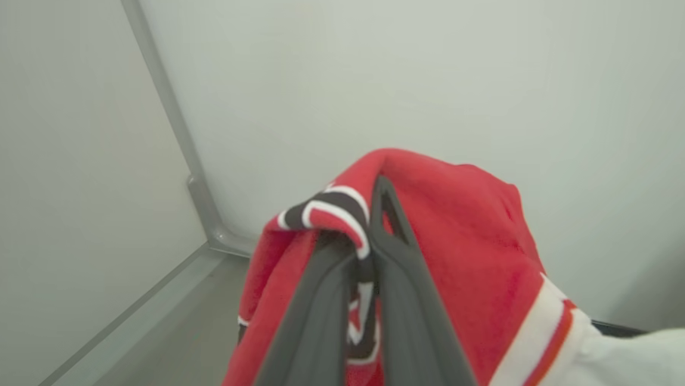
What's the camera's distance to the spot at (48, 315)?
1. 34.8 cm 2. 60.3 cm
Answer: 2. 60.3 cm
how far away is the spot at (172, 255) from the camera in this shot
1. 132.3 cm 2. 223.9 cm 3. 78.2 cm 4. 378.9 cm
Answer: 3. 78.2 cm
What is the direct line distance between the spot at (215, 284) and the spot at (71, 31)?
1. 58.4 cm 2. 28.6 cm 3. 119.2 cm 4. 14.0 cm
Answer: 1. 58.4 cm
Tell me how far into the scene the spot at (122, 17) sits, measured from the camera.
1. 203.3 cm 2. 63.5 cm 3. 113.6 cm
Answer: 2. 63.5 cm
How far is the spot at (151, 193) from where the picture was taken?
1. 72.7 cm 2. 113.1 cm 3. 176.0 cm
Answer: 1. 72.7 cm
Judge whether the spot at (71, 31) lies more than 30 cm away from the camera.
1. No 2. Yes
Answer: 2. Yes
